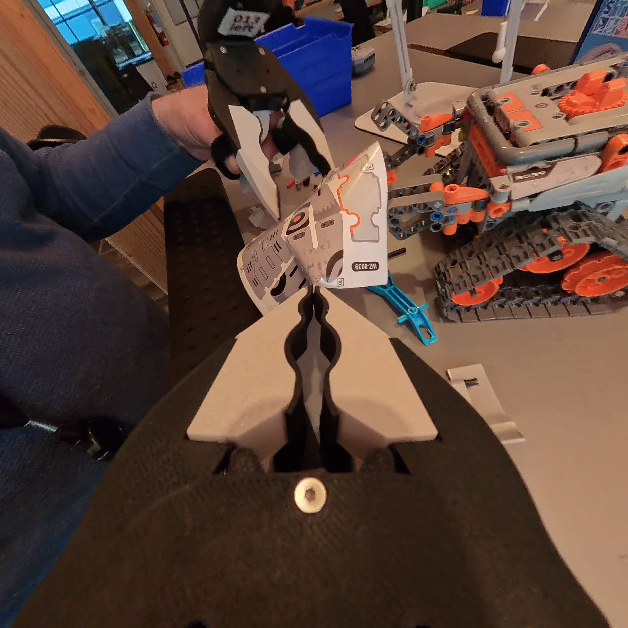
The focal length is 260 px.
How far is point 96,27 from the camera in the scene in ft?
12.95

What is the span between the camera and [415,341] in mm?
214

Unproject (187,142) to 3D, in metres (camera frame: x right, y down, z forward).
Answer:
(-0.146, -0.197, 0.303)

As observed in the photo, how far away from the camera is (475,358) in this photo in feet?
0.64

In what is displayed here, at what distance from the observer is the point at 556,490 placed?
0.15 metres

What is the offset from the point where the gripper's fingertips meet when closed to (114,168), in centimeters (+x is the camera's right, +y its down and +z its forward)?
(-23.2, -15.4, 15.4)

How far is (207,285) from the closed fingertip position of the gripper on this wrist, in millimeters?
172

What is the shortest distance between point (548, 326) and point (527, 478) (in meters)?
0.11

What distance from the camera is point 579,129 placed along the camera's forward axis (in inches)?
5.29

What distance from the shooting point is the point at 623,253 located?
156 millimetres

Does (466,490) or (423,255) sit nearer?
(466,490)

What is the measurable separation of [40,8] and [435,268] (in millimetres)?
6660

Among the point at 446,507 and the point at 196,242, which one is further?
the point at 196,242

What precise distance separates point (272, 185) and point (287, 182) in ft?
0.59

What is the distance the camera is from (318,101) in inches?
18.74

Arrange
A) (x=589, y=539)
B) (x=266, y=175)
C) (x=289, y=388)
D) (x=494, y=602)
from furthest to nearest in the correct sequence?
(x=266, y=175)
(x=589, y=539)
(x=289, y=388)
(x=494, y=602)

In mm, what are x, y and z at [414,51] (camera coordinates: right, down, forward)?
(217, -567, 570)

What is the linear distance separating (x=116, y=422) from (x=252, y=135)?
24.9 centimetres

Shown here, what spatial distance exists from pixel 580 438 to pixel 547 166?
0.514ft

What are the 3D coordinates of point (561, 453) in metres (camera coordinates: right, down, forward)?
(0.146, 0.082, 0.155)

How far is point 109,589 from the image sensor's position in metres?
0.04

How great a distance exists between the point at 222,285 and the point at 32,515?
0.20 meters

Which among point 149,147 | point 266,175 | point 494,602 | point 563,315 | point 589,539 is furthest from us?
point 149,147

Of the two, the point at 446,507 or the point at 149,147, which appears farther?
the point at 149,147

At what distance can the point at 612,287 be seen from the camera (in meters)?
0.18

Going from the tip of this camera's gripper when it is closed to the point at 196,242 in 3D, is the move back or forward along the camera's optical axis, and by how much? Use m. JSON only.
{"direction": "forward", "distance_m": 0.178}

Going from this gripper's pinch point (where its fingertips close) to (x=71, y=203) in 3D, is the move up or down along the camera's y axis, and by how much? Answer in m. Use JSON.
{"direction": "up", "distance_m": 0.116}
